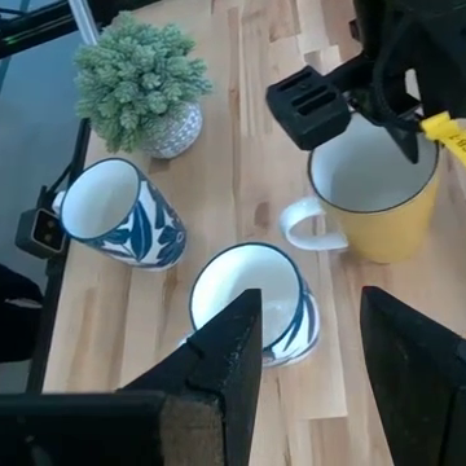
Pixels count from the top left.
How much left-right adjustment before the fingers are lined up with the yellow mug located at (376, 193)? Tell me briefly.

Looks like 3 inches to the right.

Give the along-axis distance from the fingertip plane to the yellow mug located at (376, 193). Tell me briefly.

Approx. 8 inches.

